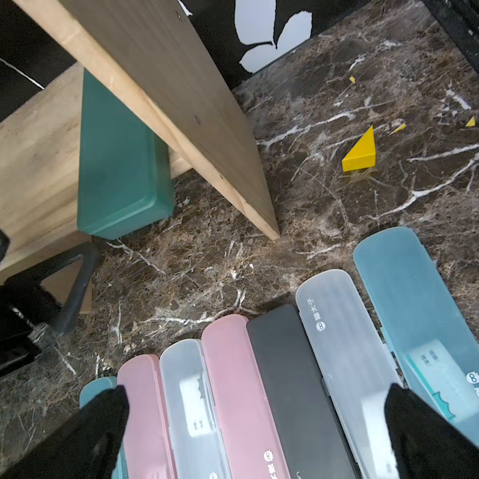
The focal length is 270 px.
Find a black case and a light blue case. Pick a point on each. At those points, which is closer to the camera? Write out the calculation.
Black case: pixel (313, 441), depth ≈ 30.1 cm
Light blue case: pixel (449, 375), depth ≈ 26.8 cm
Compare the depths: 26.8 < 30.1
Closer to the camera: light blue case
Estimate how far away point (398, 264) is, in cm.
31.4
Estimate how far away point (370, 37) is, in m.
0.42
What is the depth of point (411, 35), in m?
0.39
